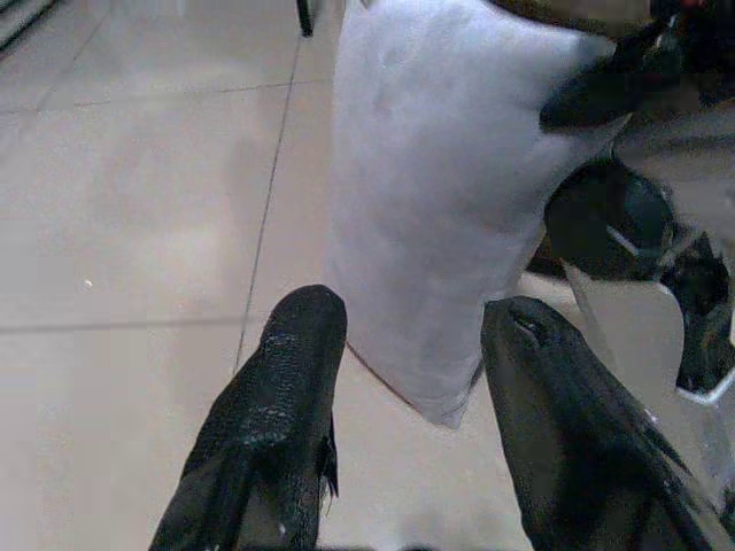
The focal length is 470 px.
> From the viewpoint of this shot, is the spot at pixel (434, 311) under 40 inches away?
yes
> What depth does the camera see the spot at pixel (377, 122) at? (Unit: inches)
14.6
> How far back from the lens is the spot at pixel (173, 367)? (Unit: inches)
24.6
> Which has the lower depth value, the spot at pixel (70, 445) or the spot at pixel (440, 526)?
spot at pixel (440, 526)
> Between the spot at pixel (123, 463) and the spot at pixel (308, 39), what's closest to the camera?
spot at pixel (123, 463)
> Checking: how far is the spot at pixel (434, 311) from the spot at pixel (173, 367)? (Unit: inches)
14.9
